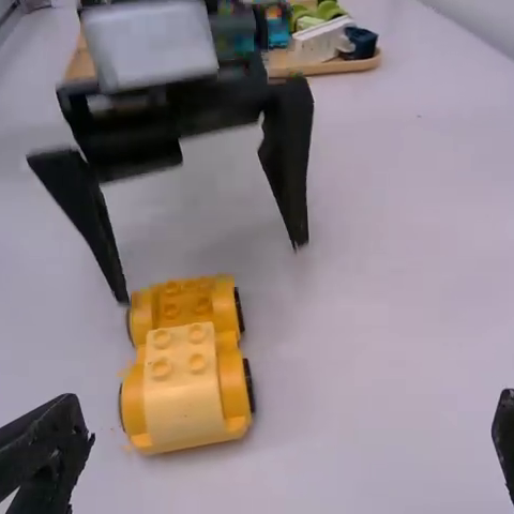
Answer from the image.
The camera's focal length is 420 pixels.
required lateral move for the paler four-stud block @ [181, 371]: Left
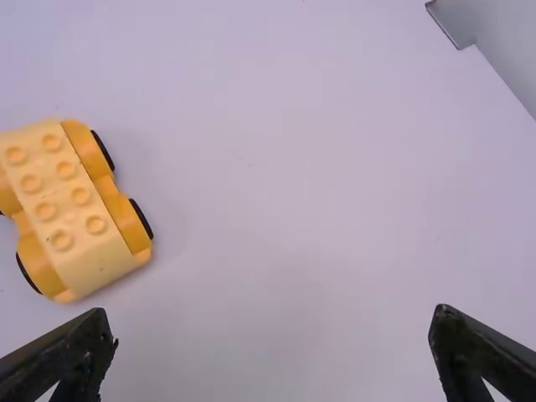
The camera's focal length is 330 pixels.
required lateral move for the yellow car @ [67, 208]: Left
